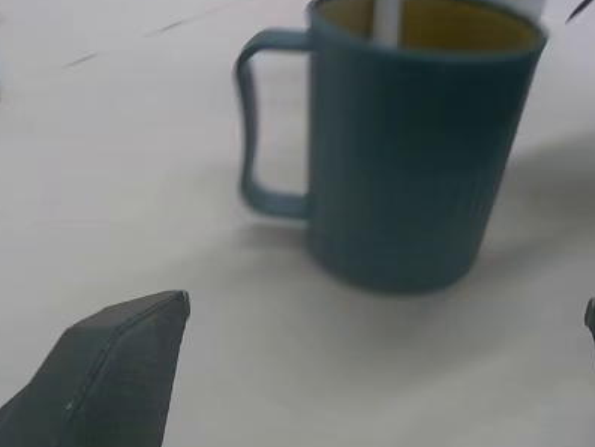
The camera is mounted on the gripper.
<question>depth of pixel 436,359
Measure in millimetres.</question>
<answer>It's roughly 191 mm from the lens.</answer>
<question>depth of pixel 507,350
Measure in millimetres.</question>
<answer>It's roughly 194 mm from the lens.</answer>
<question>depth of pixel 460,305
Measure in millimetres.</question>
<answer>It's roughly 213 mm from the lens.</answer>
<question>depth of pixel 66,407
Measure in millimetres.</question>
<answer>It's roughly 64 mm from the lens.</answer>
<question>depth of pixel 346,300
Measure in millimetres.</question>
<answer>It's roughly 215 mm from the lens.</answer>
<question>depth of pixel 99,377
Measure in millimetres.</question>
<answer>It's roughly 69 mm from the lens.</answer>
